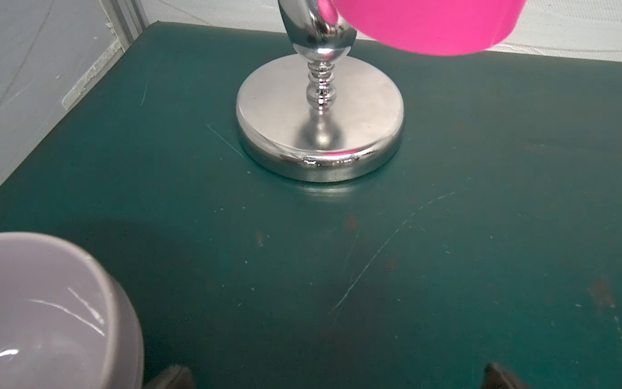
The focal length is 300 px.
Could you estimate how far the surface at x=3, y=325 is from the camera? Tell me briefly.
Approximately 15.1 centimeters.
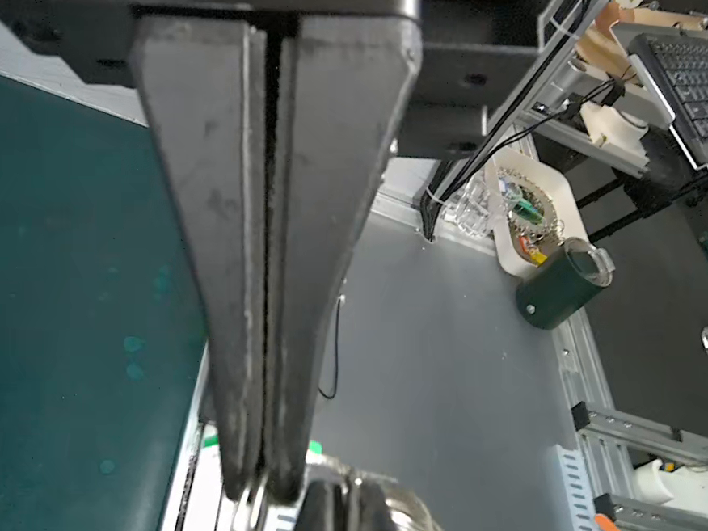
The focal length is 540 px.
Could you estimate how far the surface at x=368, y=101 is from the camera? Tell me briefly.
Approximately 9.0 centimeters.
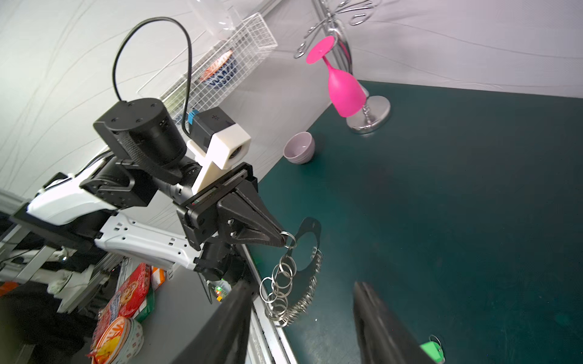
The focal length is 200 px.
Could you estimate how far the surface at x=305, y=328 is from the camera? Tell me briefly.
Approximately 42.0 centimeters.
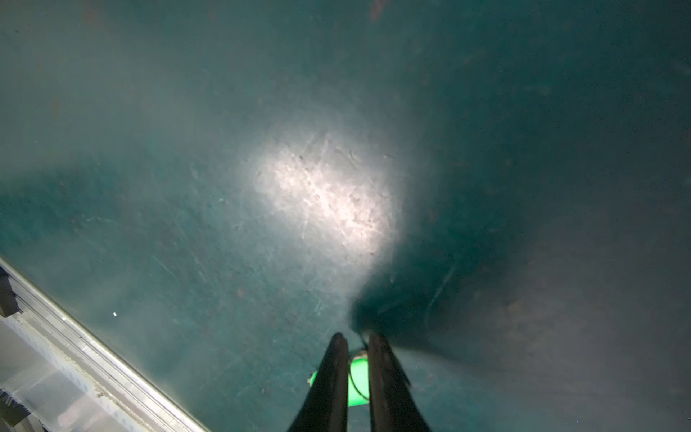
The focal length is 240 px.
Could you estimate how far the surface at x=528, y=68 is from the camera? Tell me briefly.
Approximately 5.7 centimeters.
